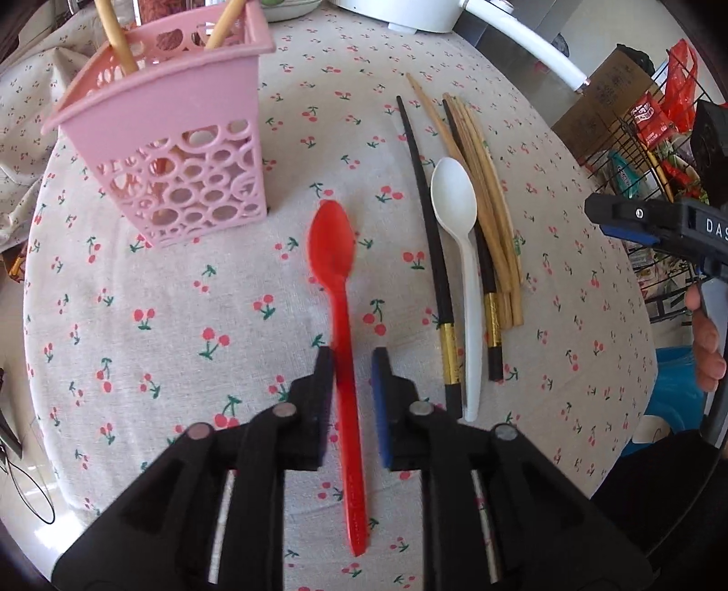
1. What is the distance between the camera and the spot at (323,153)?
7 inches
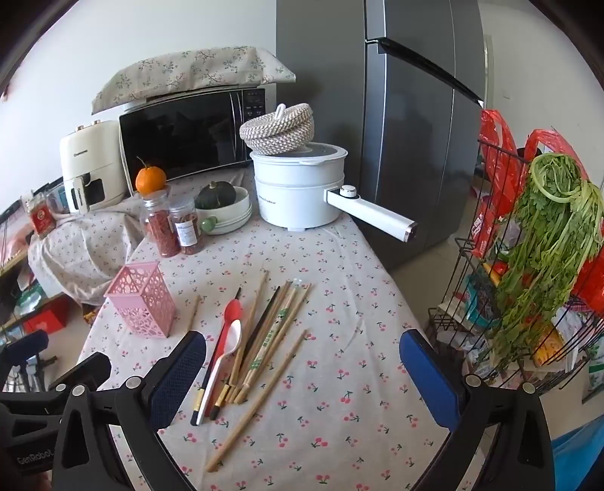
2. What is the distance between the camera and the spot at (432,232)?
37 inches
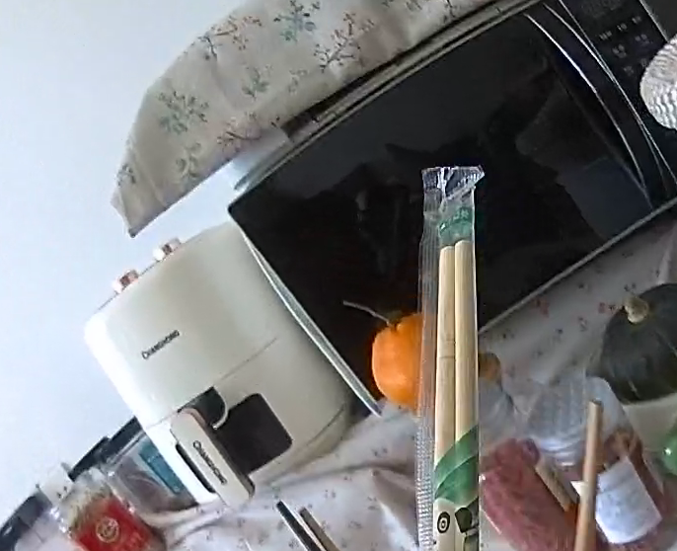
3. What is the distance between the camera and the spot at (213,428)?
24 inches
